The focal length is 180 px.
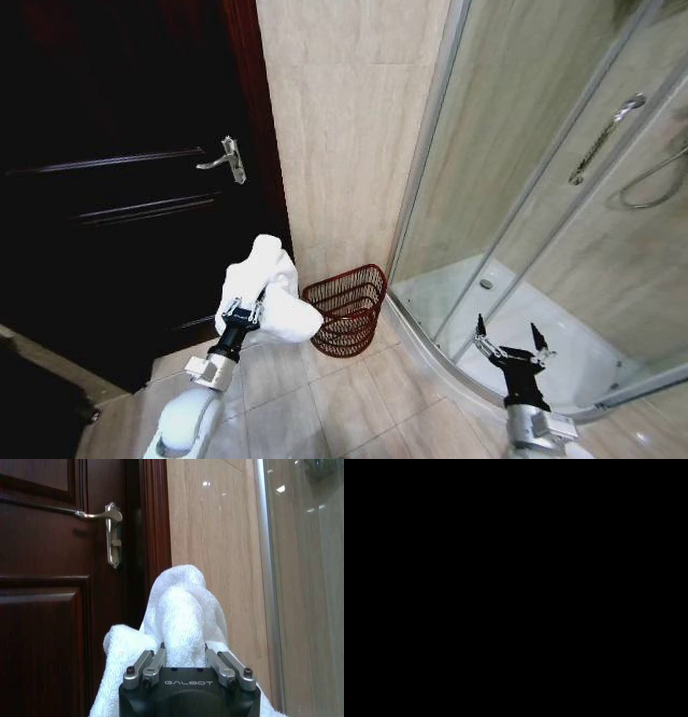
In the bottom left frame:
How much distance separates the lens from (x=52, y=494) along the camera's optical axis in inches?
17.54

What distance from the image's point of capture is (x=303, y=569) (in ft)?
3.401

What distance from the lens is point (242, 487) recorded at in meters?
0.745

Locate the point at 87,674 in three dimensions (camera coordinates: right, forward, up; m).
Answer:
(-0.230, 0.465, -0.168)

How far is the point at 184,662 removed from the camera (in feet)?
0.585

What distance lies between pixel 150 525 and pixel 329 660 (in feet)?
4.433

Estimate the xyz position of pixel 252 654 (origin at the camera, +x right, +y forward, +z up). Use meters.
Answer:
(0.313, 0.699, -0.192)

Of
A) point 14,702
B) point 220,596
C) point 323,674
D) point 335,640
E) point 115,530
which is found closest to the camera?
point 14,702

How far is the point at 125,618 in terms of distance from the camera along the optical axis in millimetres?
526

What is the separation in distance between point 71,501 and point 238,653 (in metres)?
0.653

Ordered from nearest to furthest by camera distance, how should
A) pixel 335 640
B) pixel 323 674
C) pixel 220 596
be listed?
pixel 220 596 < pixel 323 674 < pixel 335 640

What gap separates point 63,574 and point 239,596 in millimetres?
585

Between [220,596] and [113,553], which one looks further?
[220,596]

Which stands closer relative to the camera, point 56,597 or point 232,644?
point 56,597

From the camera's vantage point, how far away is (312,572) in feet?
3.645

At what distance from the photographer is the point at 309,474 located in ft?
3.968

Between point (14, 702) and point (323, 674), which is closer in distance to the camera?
point (14, 702)

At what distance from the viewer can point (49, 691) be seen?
419 mm

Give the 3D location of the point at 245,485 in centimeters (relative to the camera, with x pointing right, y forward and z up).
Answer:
(30.6, 75.6, 33.9)

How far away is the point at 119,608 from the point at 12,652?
0.244 m

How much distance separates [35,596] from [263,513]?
2.814 ft

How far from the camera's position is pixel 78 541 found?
471mm

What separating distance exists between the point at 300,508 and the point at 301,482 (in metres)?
0.138
